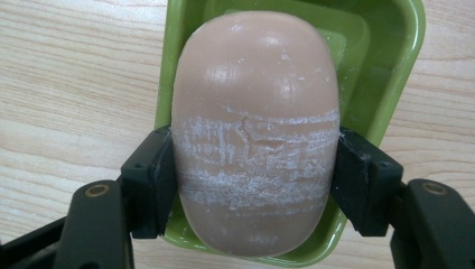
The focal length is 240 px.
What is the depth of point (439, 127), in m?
0.13
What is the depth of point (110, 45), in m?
0.12
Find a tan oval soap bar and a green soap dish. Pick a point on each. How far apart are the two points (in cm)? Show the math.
Tan oval soap bar: pixel (255, 116), depth ~ 6.7 cm
Green soap dish: pixel (371, 30), depth ~ 10.0 cm
Difference in the image plane ~ 6.3 cm
Depth difference = 10.0 - 6.7 = 3.3 cm
Total distance = sqrt(difference in the image plane**2 + depth difference**2) = sqrt(6.3**2 + 3.3**2) = 7.1 cm
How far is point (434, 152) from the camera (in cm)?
13.6
